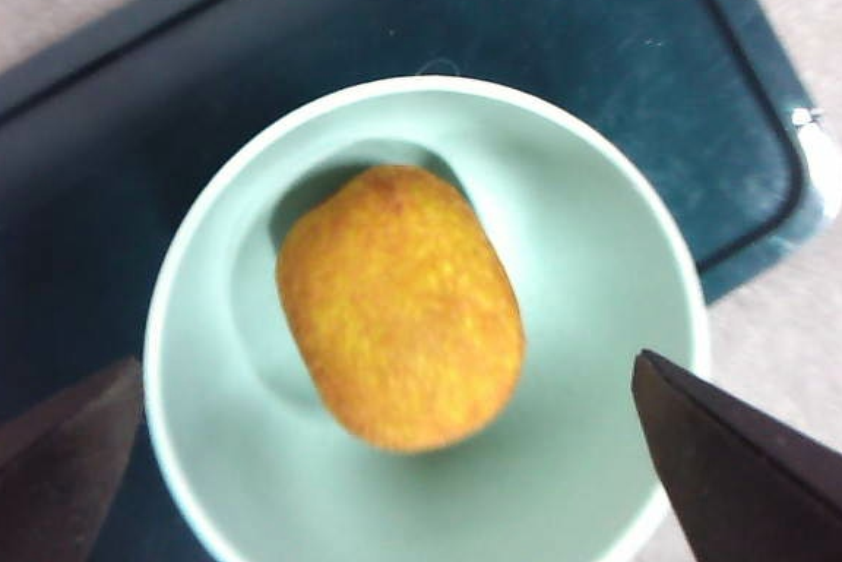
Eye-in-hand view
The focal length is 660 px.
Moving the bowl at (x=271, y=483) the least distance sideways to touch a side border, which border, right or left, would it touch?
left

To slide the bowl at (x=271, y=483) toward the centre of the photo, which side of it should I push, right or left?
left

